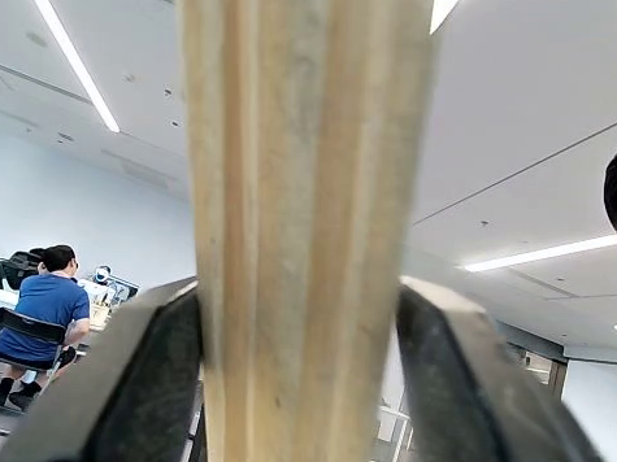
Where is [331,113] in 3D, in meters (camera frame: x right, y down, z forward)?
(0.004, -0.020, 0.067)

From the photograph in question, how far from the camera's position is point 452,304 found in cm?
7.8

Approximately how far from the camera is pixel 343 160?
6.9 cm

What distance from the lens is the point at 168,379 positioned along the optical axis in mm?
70

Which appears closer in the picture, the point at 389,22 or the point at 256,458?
the point at 389,22

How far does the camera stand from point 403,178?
0.232ft

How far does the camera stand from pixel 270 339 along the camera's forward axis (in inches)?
3.12

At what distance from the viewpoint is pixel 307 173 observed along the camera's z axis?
0.230 feet

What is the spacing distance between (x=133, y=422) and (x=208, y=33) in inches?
2.50

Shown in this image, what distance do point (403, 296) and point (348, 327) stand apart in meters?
0.015

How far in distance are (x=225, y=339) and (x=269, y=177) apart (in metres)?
0.036

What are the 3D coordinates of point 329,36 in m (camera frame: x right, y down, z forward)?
(0.003, -0.030, 0.063)

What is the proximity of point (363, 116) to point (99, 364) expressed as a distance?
0.059m

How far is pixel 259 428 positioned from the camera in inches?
3.41

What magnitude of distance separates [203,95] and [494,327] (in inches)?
2.64

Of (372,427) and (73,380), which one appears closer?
(73,380)

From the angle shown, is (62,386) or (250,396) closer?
(62,386)

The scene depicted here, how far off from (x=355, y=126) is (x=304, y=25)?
0.017m

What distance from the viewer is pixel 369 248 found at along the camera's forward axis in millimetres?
74

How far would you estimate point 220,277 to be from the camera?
79 mm

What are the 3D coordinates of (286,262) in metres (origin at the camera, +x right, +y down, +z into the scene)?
(-0.004, 0.006, 0.075)
